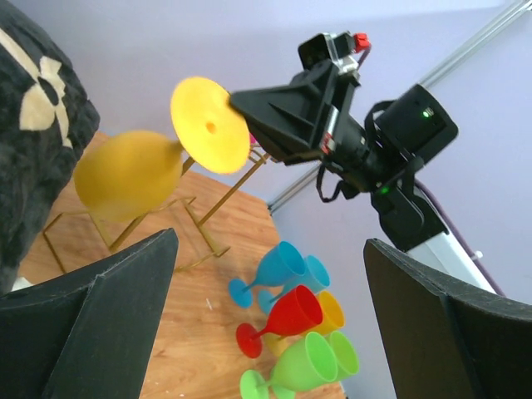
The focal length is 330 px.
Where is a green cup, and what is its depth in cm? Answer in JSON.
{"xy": [344, 351], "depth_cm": 63.2}
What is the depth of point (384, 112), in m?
0.352
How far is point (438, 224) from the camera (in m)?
0.348
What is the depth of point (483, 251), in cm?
77.7
